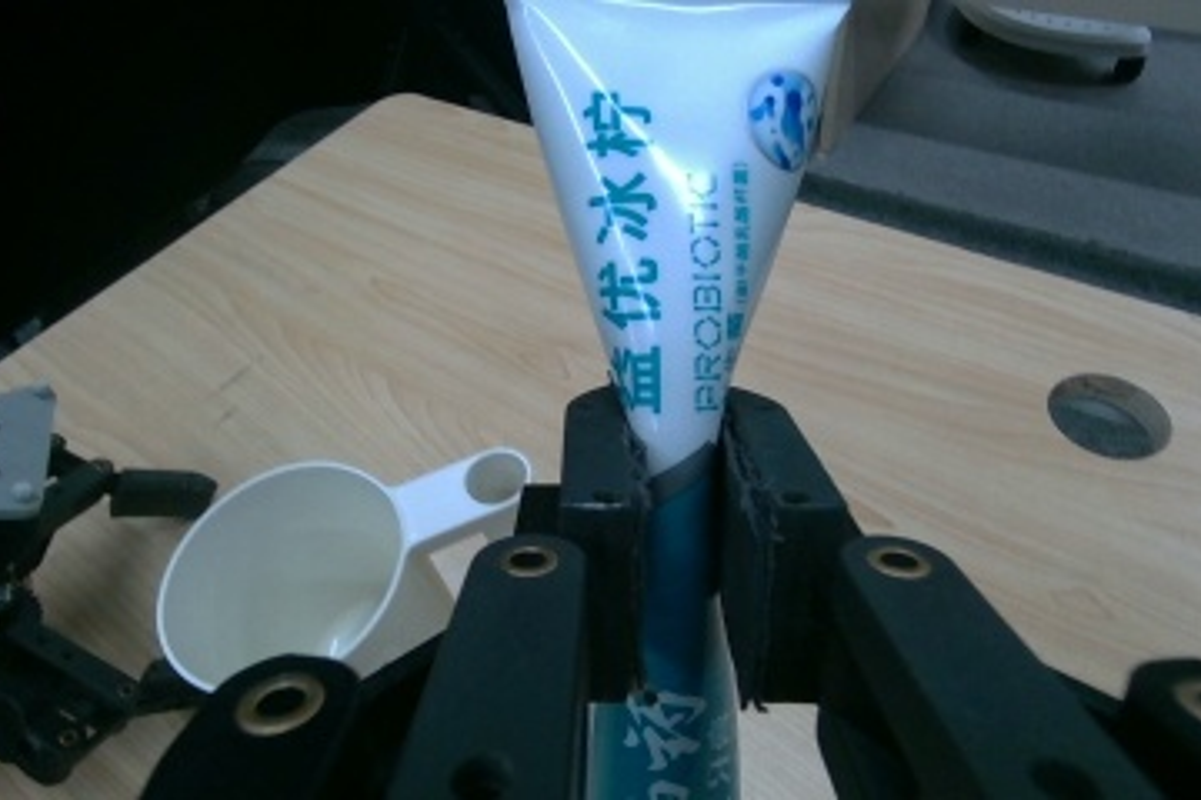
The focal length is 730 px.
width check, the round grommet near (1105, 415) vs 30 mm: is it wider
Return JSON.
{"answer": true}

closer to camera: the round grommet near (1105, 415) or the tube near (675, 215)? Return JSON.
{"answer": "tube"}

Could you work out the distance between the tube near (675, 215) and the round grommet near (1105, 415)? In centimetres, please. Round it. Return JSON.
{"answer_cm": 33}

